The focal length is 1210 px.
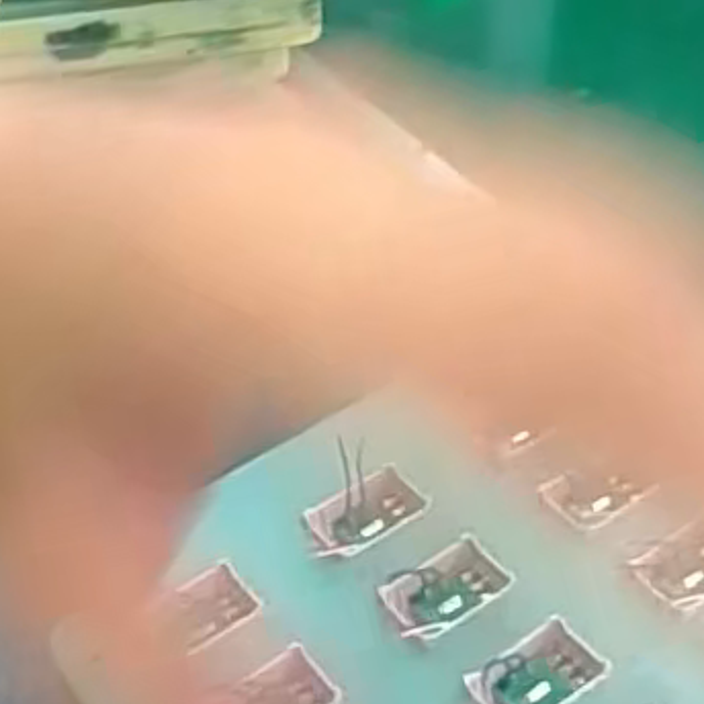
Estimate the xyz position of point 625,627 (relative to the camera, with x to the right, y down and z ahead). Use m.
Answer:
(0.066, 0.067, 0.299)

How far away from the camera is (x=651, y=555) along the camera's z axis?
313mm

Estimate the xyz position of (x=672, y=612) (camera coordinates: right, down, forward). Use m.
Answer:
(0.078, 0.064, 0.302)

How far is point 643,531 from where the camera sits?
31.9cm

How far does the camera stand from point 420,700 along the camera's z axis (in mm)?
286

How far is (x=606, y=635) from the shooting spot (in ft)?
0.977

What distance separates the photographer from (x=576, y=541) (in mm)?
321

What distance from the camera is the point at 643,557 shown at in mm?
313

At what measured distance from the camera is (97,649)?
292 millimetres

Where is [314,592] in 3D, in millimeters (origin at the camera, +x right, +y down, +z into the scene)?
(-10, 61, 308)

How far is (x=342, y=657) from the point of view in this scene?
0.294m

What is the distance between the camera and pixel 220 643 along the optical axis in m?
0.299
